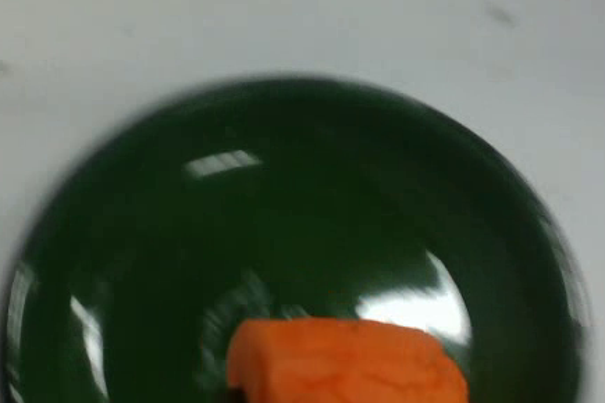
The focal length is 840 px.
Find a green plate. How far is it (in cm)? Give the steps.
Location: (288, 198)
Endpoints: (7, 307), (561, 246)
Size in pixels = sqrt((561 - 7)^2 + (307 - 246)^2) = 557 px
True size: about 22.8 cm
Distance = focal length * true size / size in pixels = 840 * 22.8 / 557 = 34.4 cm
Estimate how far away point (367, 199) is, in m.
0.368
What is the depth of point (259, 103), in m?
0.369
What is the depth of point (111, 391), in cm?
33.9
